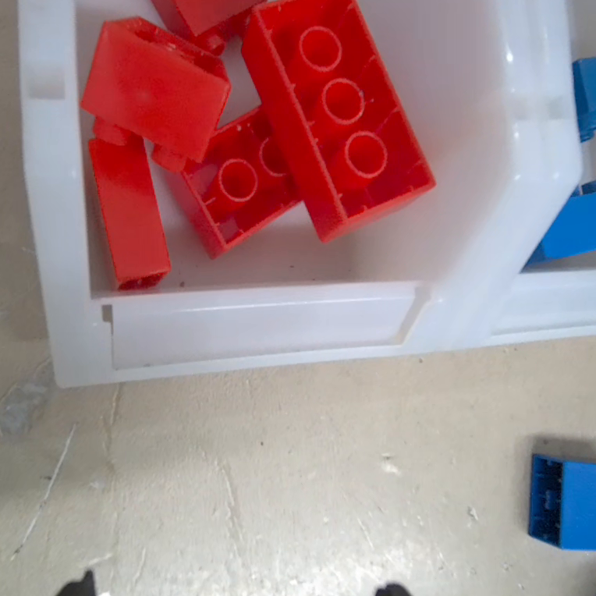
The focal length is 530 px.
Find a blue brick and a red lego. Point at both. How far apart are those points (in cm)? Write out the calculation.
Blue brick: pixel (583, 496), depth ≈ 20.3 cm
Red lego: pixel (334, 109), depth ≈ 15.8 cm
Difference in the image plane ≈ 16.2 cm
Depth difference = 20.3 − 15.8 = 4.5 cm
Total distance = √(difference in the image plane² + depth difference²) = √(16.2² + 4.5²) = 16.8 cm
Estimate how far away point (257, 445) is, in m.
0.187
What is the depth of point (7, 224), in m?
0.170
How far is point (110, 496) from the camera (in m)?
0.172
